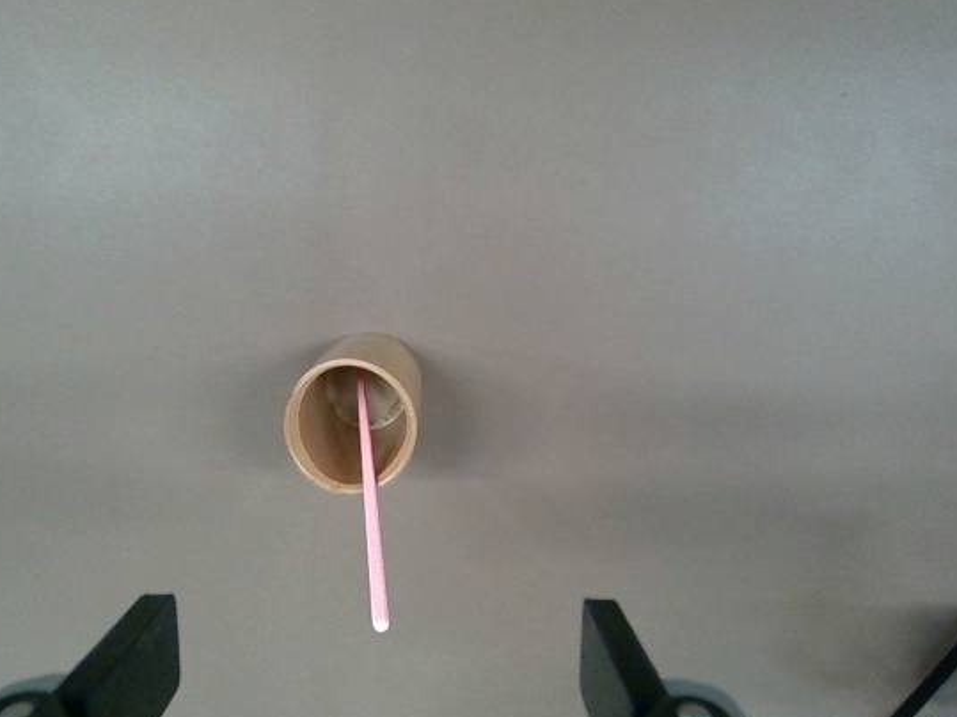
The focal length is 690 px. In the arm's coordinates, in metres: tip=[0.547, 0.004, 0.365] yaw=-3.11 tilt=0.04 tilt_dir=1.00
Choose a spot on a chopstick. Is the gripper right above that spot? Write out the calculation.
Chopstick: pixel (371, 529)
Spot straight below the gripper: (422, 378)
Offset right in the picture ≈ -0.026 m
Offset up in the picture ≈ -0.060 m
Picture right, in the arm's axes = (cos(yaw), sin(yaw)) = (cos(-3.11), sin(-3.11)) = (-1.000, -0.032)
Picture up, in the arm's axes = (-sin(yaw), cos(yaw)) = (0.032, -1.000)
Move = offset right · picture right + offset up · picture up = -0.026 · (-1.000, -0.032) + (-0.060) · (0.032, -1.000) = (0.024, 0.061) m
Goal = tip + move = (0.547, 0.004) + (0.024, 0.061) = (0.571, 0.065) m
Distance to move = √(0.024² + 0.061²) = 0.066 m
Lined up (within 0.02 m)? 0.066 ≥ 0.02, so no
